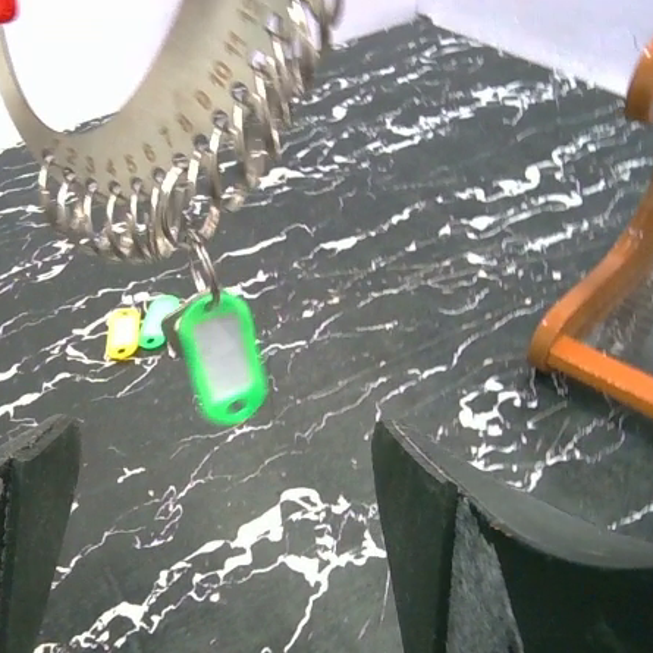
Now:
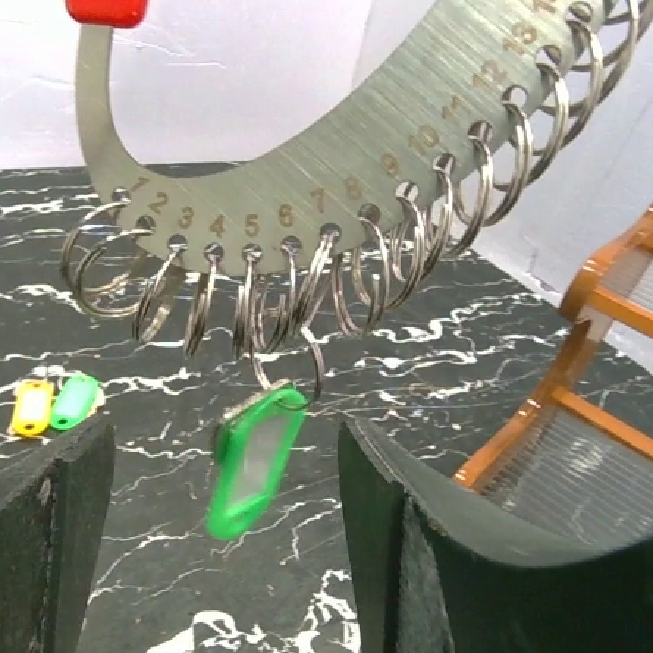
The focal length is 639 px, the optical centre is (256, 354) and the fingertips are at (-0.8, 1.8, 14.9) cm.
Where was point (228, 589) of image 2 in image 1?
[312, 467]
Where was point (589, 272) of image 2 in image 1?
[648, 59]
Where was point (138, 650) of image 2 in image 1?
[231, 529]
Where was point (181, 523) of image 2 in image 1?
[265, 414]
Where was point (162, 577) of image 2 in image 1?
[249, 464]
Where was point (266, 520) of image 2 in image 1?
[347, 399]
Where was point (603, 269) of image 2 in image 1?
out of view
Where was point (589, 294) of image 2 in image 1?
out of view
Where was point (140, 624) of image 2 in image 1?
[231, 507]
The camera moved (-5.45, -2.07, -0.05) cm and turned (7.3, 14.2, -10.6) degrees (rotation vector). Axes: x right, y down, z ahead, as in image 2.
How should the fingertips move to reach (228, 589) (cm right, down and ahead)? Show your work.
Same point in image 1: (312, 467)
Lens distortion: small
Without the rotation = (312, 467) rotated by (-7.3, -14.2, 10.6) degrees = (122, 549)
Disparity in x = 122 − 228 = -106 px
Pixels from centre = 122 − 256 = -134 px
Depth = (focal length × move right − pixels from centre × move ahead) / disparity = (639 × (-5.45) − (-134) × (-0.05)) / (-106) = (-3482.55 − 6.7) / (-106) = -3489.25 / (-106) = 32.9 cm
Right of the camera = (x − centre x) × depth / focal length = (228 − 256) × 32.9 / 639 = -1.4 cm
Down from the camera = (y − centre y) × depth / focal length = (589 − 354) × 32.9 / 639 = 12.1 cm
Offset = (right, down, depth) − fingertips = (-1.4, 12.1, 32.9) − (-0.8, 1.8, 14.9) = (-0.6, 10.3, 18.0) cm
Between the fingers? no
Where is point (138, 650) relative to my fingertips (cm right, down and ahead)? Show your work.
Same point in image 1: (231, 529)
Lens distortion: small
Without the rotation = (231, 529) rotated by (-7.3, -14.2, 10.6) degrees = (19, 607)
Disparity in x = 19 − 138 = -119 px
Pixels from centre = 19 − 256 = -237 px
Depth = (focal length × move right − pixels from centre × move ahead) / disparity = (639 × (-5.45) − (-237) × (-0.05)) / (-119) = (-3482.55 − 11.85) / (-119) = -3494.4 / (-119) = 29.4 cm
Right of the camera ≈ -5.5 cm
Down from the camera ≈ 13.7 cm
Offset = (right, down, depth) − fingertips = (-5.5, 13.7, 29.4) − (-0.8, 1.8, 14.9) = (-4.7, 11.9, 14.5) cm
Between the fingers? no
